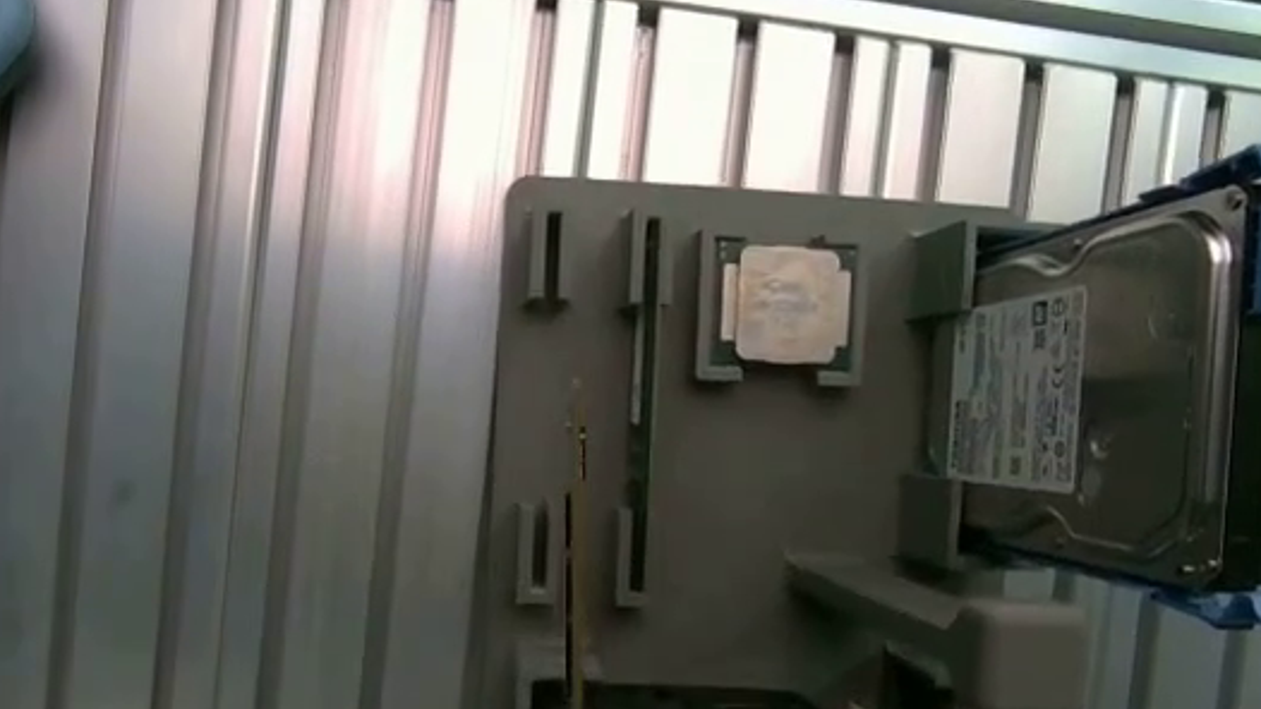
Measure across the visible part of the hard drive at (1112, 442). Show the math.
True size: about 10.2 cm
Edge pixels: (1107, 572), (1122, 211)
Apparent size = sqrt((1122 - 1107)^2 + (572 - 211)^2) = 361 px
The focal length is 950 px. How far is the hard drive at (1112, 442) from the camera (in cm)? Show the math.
Distance from the camera = focal length * true size / apparent size = 950 * 10.2 / 361 = 26.8 cm
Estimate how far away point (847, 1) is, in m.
0.371
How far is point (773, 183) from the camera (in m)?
0.368
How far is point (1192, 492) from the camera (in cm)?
23.2
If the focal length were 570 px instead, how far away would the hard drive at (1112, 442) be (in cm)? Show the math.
Distance from the camera = focal length * true size / apparent size = 570 * 10.2 / 361 = 16.1 cm
